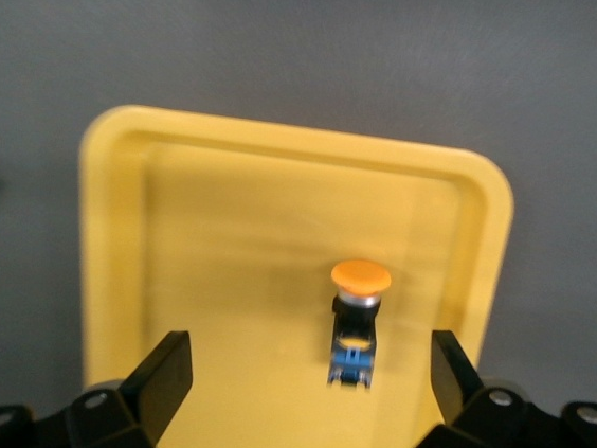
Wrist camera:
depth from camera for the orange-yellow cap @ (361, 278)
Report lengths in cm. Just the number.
26.5
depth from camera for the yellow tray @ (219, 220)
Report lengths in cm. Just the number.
28.6
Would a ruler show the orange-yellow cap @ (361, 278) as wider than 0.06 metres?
no
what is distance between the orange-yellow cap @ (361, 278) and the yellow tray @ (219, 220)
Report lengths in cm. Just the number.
10.6
